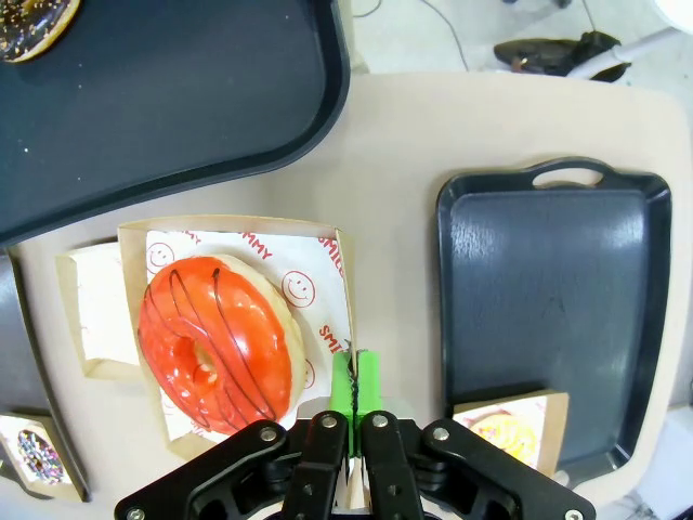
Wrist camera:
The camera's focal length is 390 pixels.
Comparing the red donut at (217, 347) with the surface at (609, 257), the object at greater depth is the surface at (609, 257).
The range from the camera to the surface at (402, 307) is 37.5 cm.
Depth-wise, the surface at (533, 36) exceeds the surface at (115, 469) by 69.4 cm.
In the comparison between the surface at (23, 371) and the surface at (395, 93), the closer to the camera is the surface at (395, 93).
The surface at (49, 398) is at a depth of 39.1 cm.
